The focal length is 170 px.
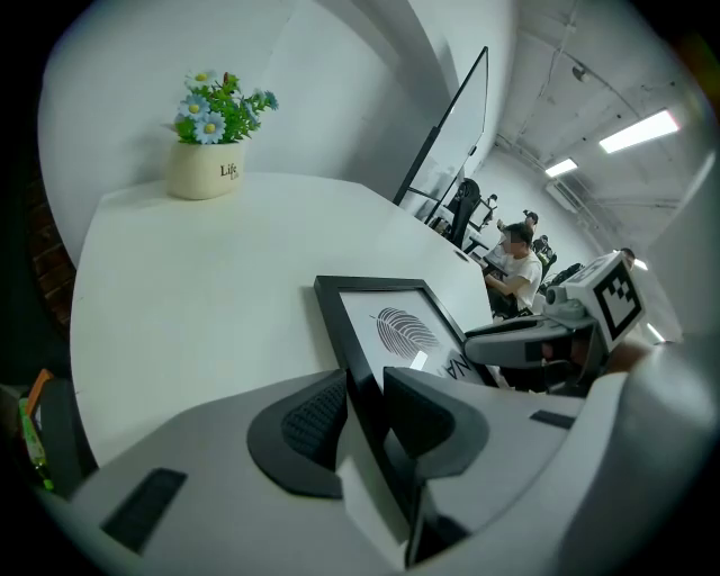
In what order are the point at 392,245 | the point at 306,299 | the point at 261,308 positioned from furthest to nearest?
1. the point at 392,245
2. the point at 306,299
3. the point at 261,308

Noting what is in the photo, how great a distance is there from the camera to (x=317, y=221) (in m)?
0.249

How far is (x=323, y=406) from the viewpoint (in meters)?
0.078

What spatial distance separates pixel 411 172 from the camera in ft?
2.300

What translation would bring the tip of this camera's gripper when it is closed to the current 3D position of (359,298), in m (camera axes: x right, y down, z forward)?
(-0.011, -0.042, 0.045)

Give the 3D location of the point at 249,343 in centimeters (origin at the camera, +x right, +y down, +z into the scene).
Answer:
(-7.2, 3.6, 9.2)

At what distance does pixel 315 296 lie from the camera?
0.471 feet

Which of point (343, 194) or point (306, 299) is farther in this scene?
point (343, 194)

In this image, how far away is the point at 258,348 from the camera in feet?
0.306

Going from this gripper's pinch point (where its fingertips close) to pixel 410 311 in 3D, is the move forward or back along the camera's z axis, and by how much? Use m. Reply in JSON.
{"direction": "forward", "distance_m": 0.064}

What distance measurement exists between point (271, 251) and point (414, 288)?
6.66 inches

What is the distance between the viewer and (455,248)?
0.562 metres

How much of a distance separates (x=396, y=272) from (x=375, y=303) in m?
0.090

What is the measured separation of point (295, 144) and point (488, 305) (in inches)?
30.78

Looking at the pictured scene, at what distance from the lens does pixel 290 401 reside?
0.212 ft

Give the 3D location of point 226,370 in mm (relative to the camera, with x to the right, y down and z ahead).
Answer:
(-77, 48, 75)

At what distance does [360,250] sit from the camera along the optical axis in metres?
0.237

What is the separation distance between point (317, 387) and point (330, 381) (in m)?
0.011

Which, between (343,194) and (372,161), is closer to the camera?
(343,194)

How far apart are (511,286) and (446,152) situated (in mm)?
1096

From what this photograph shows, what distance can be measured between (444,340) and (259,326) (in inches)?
6.68

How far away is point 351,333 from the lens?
4.67 inches

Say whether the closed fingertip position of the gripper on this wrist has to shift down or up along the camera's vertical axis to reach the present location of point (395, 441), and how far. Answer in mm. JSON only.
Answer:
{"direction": "down", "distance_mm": 56}

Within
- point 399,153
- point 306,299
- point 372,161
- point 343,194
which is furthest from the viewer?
point 399,153

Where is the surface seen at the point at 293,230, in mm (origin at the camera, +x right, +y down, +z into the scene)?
(-90, -73, 203)

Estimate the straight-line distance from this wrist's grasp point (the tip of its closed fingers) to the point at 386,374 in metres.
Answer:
0.011
